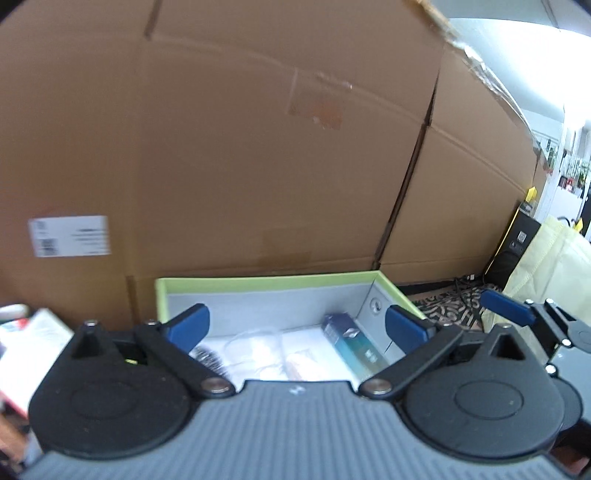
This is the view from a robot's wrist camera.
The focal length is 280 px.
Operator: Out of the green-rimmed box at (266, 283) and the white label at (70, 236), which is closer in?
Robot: white label
